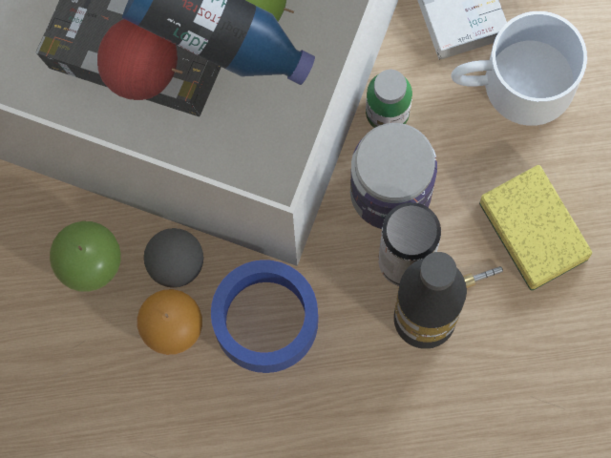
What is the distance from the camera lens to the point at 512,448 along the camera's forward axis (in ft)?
5.758

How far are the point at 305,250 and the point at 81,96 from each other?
268 mm

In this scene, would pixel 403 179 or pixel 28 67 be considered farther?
pixel 28 67

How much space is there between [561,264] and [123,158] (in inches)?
17.19

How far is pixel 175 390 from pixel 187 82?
0.959ft

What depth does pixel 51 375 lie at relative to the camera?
5.827ft

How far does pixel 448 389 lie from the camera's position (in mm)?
1768

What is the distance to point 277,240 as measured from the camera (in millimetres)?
1716

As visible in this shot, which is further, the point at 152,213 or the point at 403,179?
the point at 152,213

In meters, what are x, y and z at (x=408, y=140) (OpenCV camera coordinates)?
(0.094, -0.081, 1.702)

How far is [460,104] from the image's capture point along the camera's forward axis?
1.831 meters

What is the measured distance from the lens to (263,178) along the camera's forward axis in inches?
71.39

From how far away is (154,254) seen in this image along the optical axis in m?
1.748

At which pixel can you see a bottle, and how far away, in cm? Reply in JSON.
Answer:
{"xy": [389, 98], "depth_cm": 174.1}

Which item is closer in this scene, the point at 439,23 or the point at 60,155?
the point at 60,155

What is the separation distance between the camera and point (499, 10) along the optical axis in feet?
5.969

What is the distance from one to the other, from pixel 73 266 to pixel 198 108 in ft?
0.633

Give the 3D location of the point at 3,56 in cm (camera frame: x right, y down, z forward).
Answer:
(-29.9, -17.0, 184.5)
